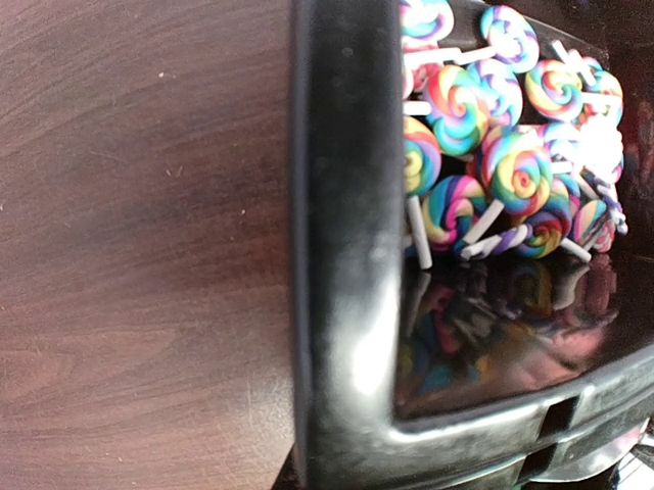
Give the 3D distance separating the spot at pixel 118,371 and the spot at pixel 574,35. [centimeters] Around 29.0 centimeters.
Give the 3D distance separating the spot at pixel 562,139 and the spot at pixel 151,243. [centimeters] Around 18.9 centimeters.
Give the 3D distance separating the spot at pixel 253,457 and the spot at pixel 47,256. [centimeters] Around 16.9 centimeters.
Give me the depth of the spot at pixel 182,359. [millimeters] Around 166 millimeters.
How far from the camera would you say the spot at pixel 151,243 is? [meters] Around 0.159 meters.
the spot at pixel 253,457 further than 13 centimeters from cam Yep.
